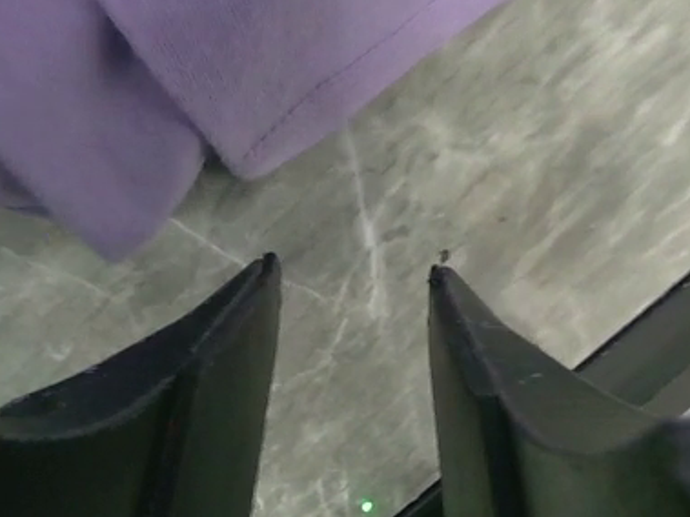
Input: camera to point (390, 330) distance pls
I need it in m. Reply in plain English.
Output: From where the picture was taken, point (390, 330) is about 0.225 metres away.
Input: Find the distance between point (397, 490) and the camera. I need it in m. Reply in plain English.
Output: Point (397, 490) sits 0.297 metres from the camera.
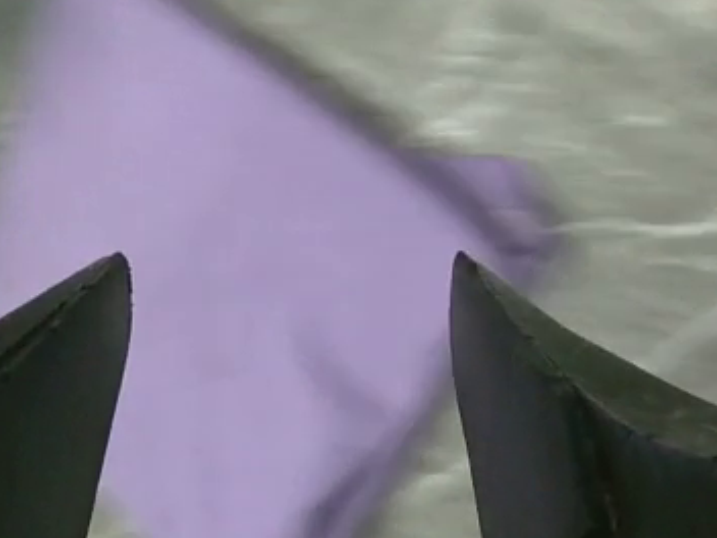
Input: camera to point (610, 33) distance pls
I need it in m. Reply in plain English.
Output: From where the picture was taken, point (610, 33) is about 0.247 metres away.
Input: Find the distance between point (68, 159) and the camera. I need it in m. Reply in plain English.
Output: Point (68, 159) sits 0.371 metres from the camera.
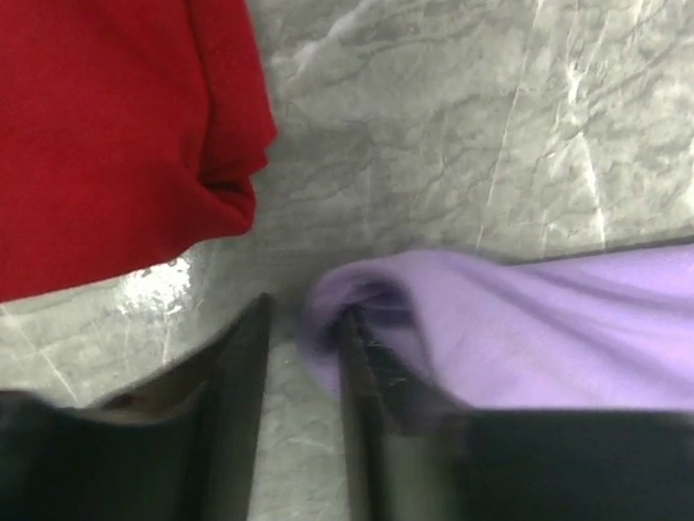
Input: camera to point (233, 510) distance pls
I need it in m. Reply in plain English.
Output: From where the picture was taken, point (233, 510) is about 0.096 metres away.
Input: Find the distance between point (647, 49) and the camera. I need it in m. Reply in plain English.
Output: Point (647, 49) sits 0.141 metres from the camera.
